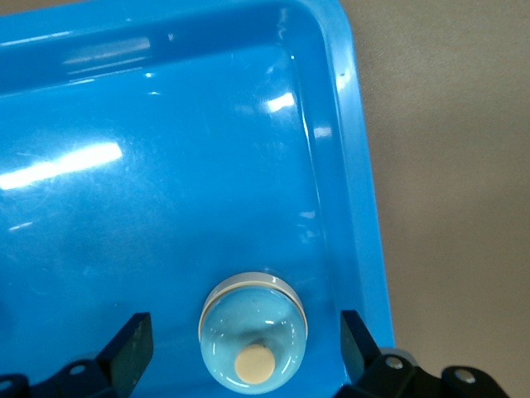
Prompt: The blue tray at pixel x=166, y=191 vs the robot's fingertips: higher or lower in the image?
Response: The blue tray at pixel x=166, y=191 is higher in the image.

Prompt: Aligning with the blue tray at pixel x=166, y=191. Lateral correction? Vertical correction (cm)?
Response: Jog 5 centimeters left and 6 centimeters up.

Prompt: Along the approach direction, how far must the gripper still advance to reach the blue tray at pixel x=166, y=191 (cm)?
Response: Close to 3 centimeters.

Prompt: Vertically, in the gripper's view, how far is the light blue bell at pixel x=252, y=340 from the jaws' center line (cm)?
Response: That's 1 centimeter down, gripper frame.

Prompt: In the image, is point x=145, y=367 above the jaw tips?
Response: No.

